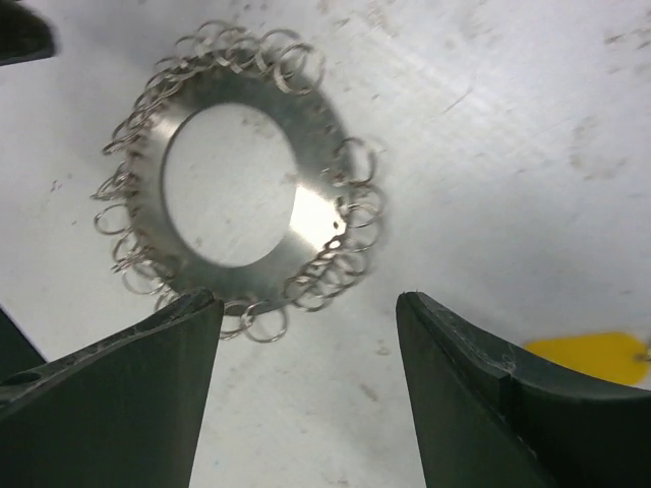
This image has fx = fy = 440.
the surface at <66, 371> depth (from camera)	7.7 centimeters
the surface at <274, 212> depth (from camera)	22.8 centimeters
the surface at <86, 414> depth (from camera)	6.2 centimeters
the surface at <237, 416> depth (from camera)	25.1 centimeters
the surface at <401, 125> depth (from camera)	20.1 centimeters
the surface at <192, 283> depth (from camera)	25.0 centimeters
